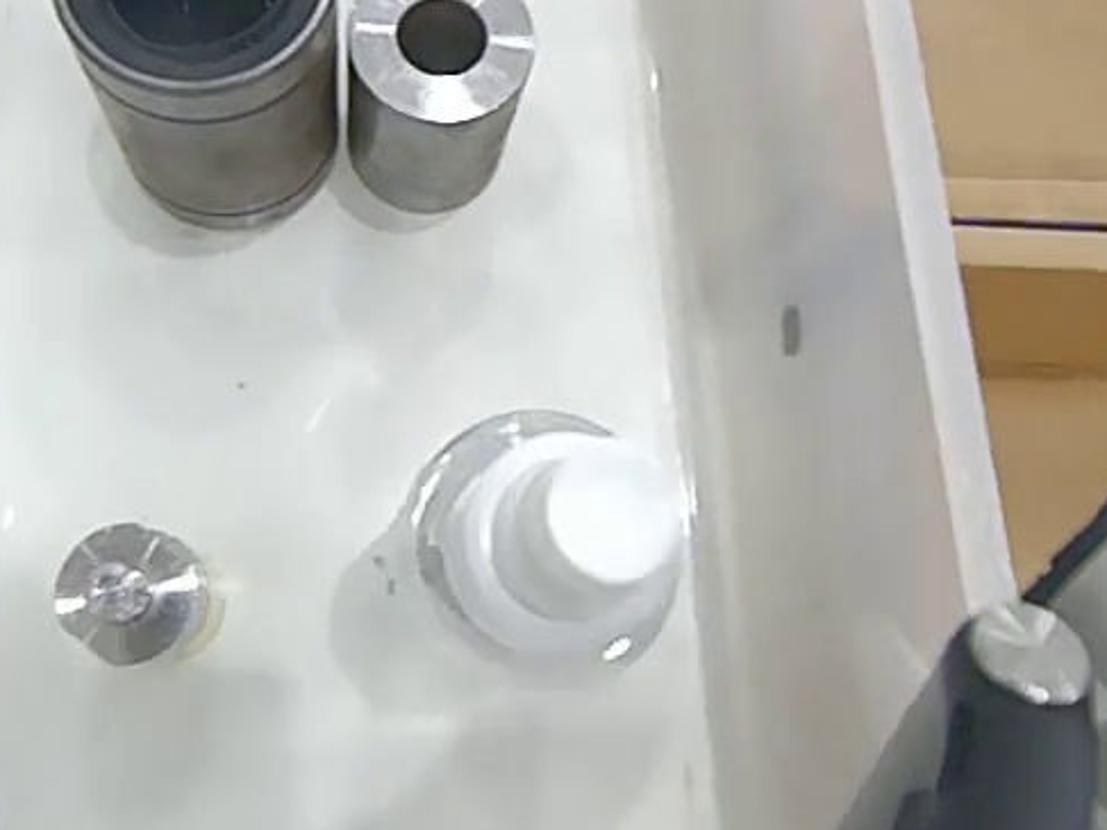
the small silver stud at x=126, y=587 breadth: 0.026 metres.
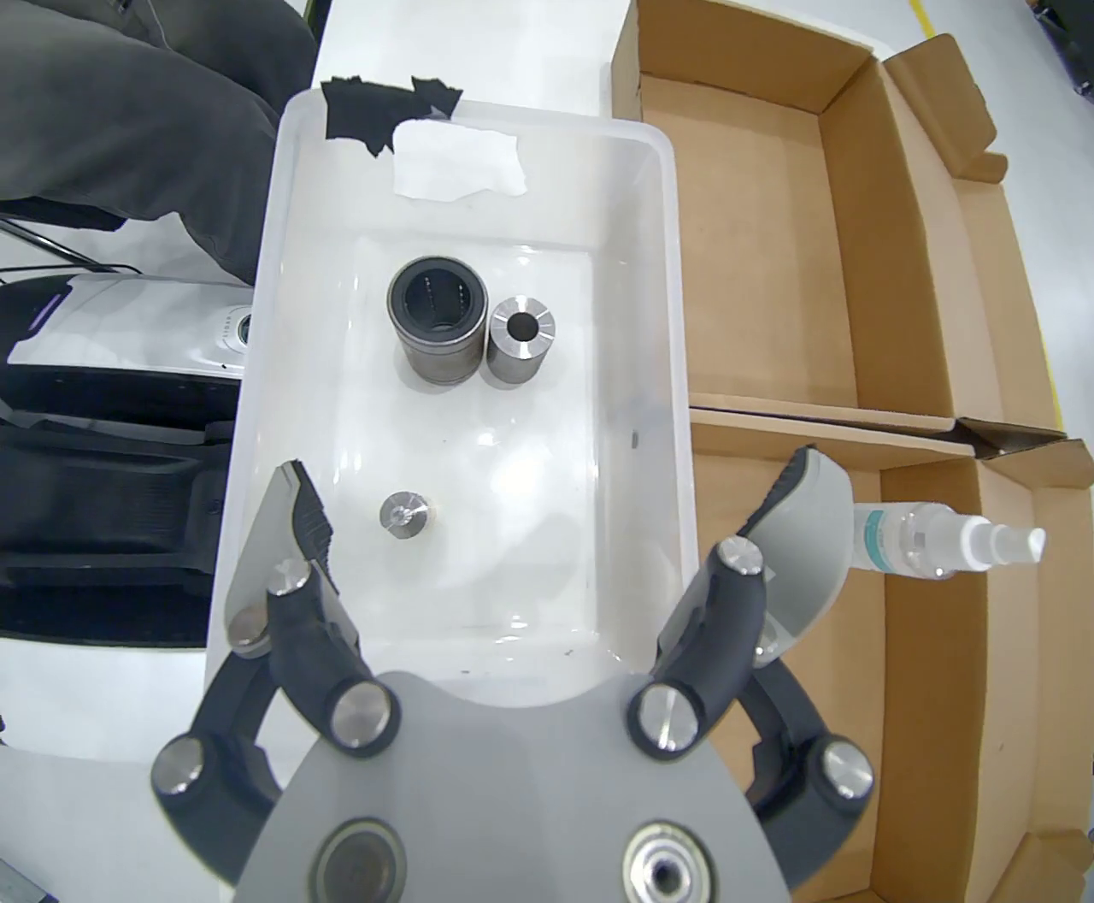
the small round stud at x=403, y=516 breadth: 0.025 metres.
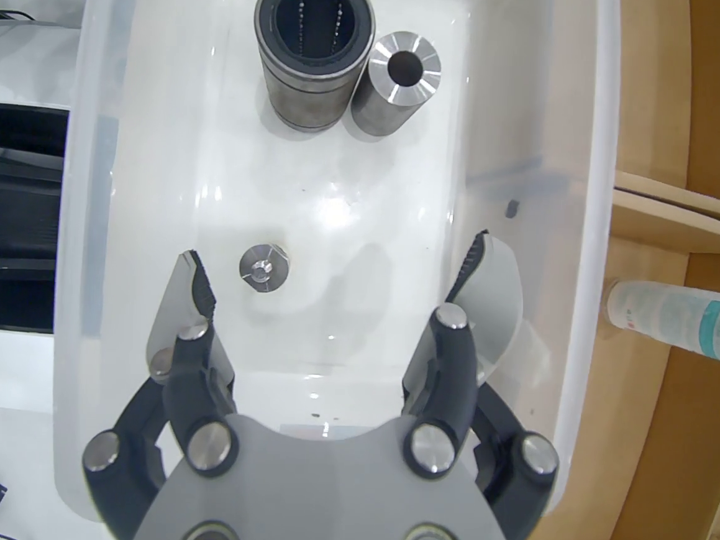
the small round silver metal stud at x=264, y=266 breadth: 0.024 metres.
